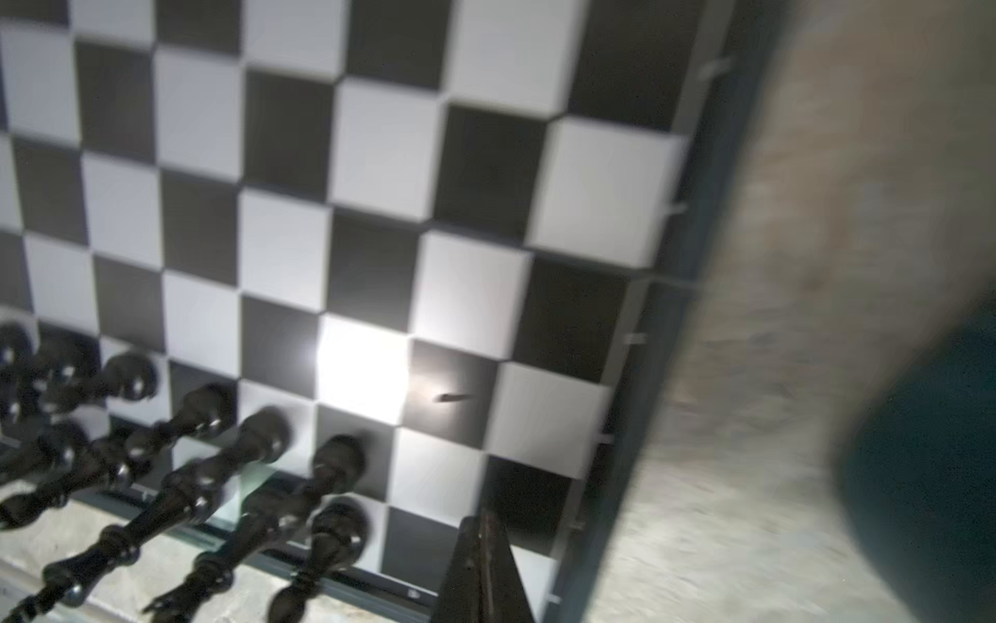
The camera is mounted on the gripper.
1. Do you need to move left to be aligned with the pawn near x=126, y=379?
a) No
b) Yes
b
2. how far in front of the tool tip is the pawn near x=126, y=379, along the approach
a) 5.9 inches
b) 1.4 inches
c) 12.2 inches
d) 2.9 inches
b
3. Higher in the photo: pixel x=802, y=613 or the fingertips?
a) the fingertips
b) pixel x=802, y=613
a
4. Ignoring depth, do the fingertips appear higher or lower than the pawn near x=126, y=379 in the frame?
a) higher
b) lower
b
